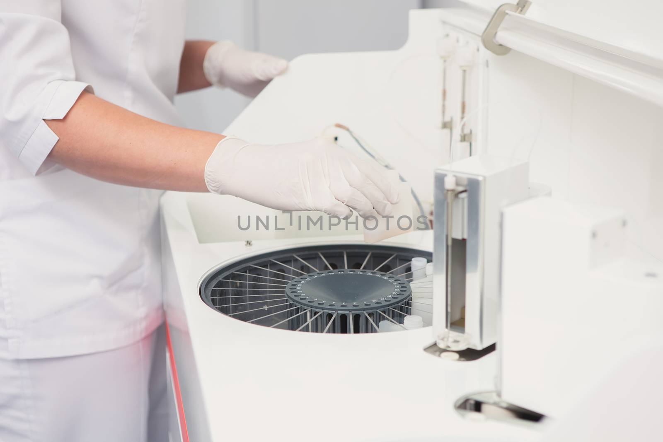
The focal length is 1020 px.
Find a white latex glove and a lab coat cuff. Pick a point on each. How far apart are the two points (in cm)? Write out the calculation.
White latex glove: at (300, 177), depth ≈ 108.3 cm
Lab coat cuff: at (51, 112), depth ≈ 110.1 cm
Gap across the image ≈ 28.0 cm
Depth gap = 110.1 − 108.3 = 1.8 cm
Distance = √(gap across the image² + depth gap²) = √(28.0² + 1.8²) = 28.1 cm
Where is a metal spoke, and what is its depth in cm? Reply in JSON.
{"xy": [247, 295], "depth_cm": 110.7}
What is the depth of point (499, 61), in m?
1.17
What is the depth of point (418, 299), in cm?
108.1
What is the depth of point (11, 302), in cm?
124.5
